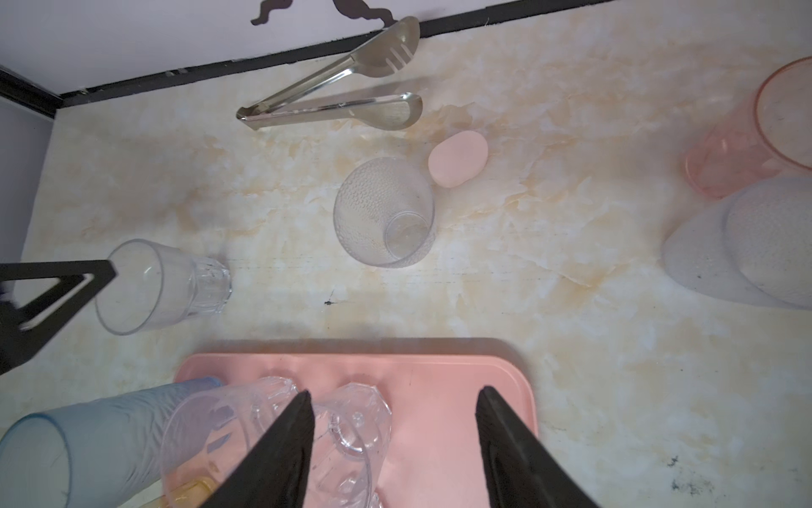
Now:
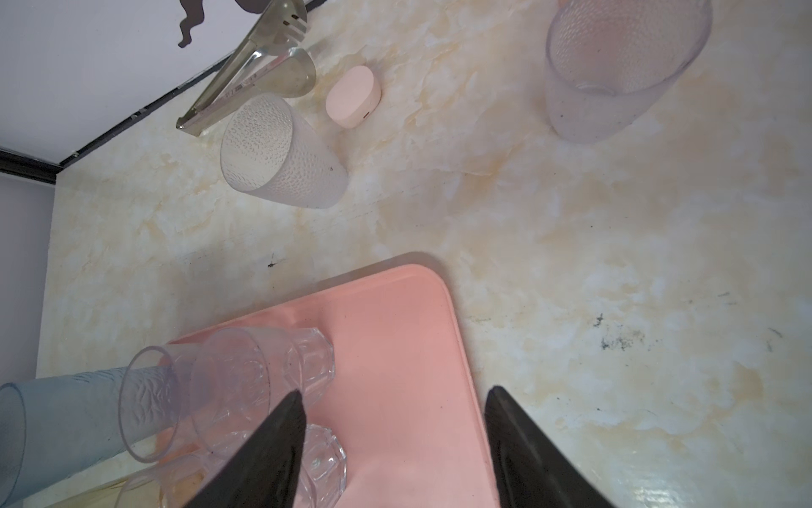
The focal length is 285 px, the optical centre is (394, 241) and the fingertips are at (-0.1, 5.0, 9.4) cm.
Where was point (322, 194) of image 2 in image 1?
[407, 251]
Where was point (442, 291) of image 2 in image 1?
[523, 390]
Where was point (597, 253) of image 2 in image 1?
[683, 398]
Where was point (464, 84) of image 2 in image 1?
[576, 183]
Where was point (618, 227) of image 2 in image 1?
[707, 378]
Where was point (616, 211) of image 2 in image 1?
[709, 363]
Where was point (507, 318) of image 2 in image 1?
[583, 434]
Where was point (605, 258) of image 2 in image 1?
[690, 404]
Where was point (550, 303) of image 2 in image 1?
[629, 432]
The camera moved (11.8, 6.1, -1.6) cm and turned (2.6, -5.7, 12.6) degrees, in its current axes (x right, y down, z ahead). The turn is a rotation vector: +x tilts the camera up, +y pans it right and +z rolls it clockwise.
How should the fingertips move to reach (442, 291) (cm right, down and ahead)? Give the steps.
Same point in image 1: (523, 390)
Lens distortion: small
With the camera's turn undone = (523, 390) rotated by (-2.6, 5.7, -12.6) degrees = (597, 378)
Shift in x = 597 - 442 = 155 px
Pixels from centre = 597 - 394 = 203 px
Depth = (focal length · move right - pixels from centre · move ahead) / shift = (285 · 11.8 - 203 · (-1.6)) / 155 = (3363 - (-324.8)) / 155 = 3687.8 / 155 = 23.8 cm
Right of the camera ≈ 4.0 cm
Down from the camera ≈ 3.9 cm
Offset = (right, down, depth) - fingertips = (4.0, 3.9, 23.8) - (-0.1, 5.0, 9.4) = (4.1, -1.1, 14.4) cm
Between the fingers? no
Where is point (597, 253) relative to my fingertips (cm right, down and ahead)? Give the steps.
Same point in image 1: (683, 398)
Lens distortion: small
With the camera's turn undone = (683, 398) rotated by (-2.6, 5.7, -12.6) degrees = (790, 355)
Shift in x = 790 - 597 = 193 px
Pixels from centre = 790 - 394 = 396 px
Depth = (focal length · move right - pixels from centre · move ahead) / shift = (285 · 11.8 - 396 · (-1.6)) / 193 = (3363 - (-633.6)) / 193 = 3996.6 / 193 = 20.7 cm
Right of the camera = (x - centre x) · depth / focal length = (597 - 394) · 20.7 / 285 = 14.7 cm
Down from the camera = (y - centre y) · depth / focal length = (253 - 241) · 20.7 / 285 = 0.9 cm
Offset = (right, down, depth) - fingertips = (14.7, 0.9, 20.7) - (-0.1, 5.0, 9.4) = (14.8, -4.1, 11.3) cm
Between the fingers? no
